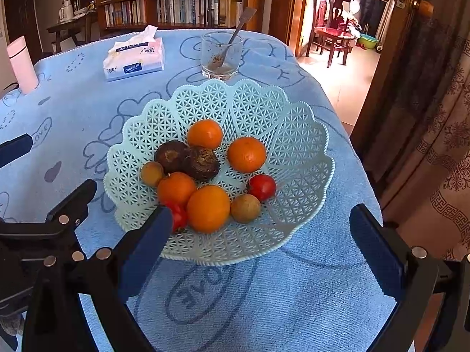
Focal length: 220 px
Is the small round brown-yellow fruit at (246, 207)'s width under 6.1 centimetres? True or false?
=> true
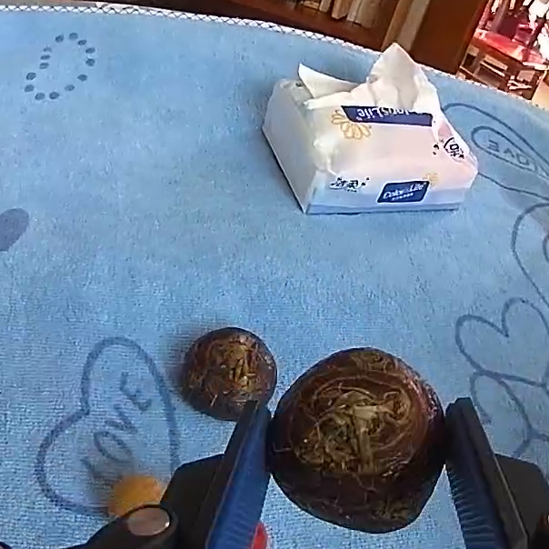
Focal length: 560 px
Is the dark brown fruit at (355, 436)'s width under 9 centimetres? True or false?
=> true
